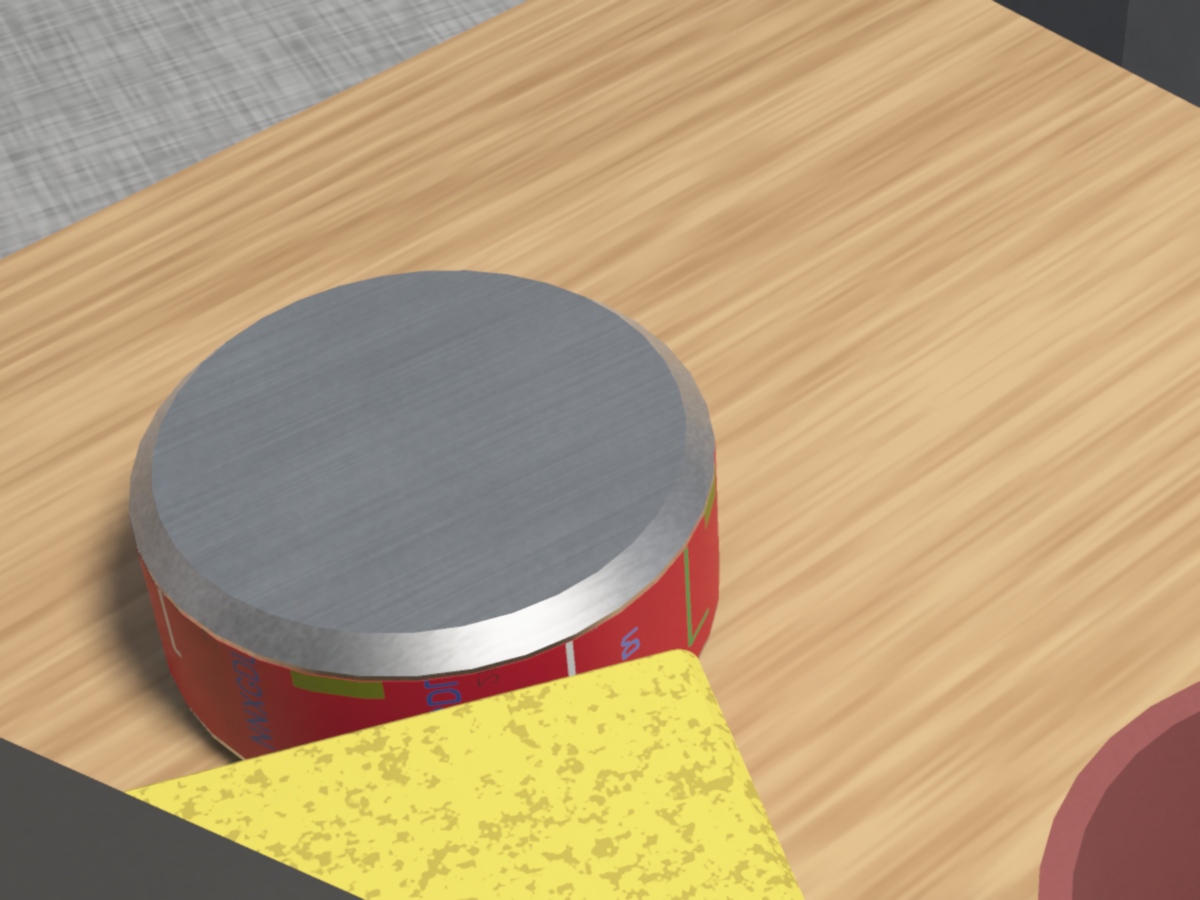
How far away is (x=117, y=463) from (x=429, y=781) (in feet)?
0.393

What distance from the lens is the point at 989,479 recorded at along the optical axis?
378 mm

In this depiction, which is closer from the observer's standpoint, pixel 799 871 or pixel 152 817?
pixel 152 817

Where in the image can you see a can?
[422, 505]

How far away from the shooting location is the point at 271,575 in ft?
1.056

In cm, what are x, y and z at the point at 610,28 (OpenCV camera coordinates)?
(0.2, -8.6, 48.1)

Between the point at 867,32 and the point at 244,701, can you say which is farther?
the point at 867,32

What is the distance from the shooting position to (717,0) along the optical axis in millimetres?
486

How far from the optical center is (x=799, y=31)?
1.561ft

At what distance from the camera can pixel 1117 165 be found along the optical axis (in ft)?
1.434

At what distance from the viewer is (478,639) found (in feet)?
1.027

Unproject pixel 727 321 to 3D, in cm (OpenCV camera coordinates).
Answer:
(2.2, -2.2, 41.0)

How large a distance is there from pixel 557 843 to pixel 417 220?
6.96 inches

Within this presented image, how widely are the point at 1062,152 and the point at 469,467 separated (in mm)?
159

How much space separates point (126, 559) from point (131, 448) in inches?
1.04

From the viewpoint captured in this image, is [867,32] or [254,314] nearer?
[254,314]

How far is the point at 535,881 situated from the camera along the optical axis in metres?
0.284

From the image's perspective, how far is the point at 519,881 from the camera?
0.931 feet
